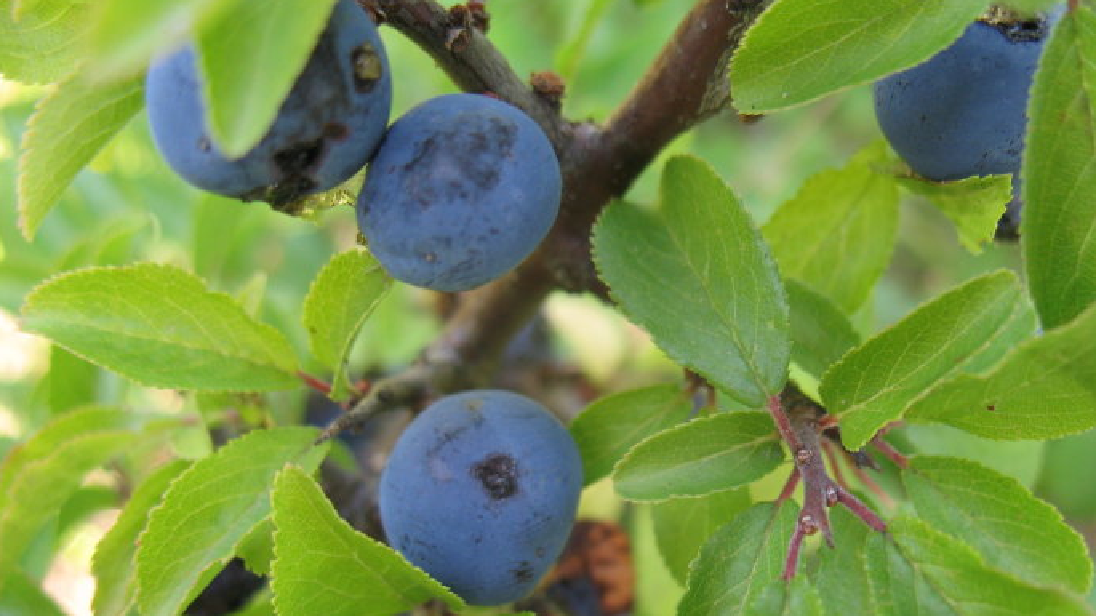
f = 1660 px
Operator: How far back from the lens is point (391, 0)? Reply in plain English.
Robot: I'd say 106 millimetres.
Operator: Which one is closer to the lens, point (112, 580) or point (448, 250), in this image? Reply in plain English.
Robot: Point (448, 250) is closer to the camera.
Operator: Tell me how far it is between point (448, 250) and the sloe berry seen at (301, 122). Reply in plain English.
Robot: Somewhere around 13 millimetres.
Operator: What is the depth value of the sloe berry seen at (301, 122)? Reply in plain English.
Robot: I'd say 98 millimetres.
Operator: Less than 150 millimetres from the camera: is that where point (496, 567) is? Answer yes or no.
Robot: Yes
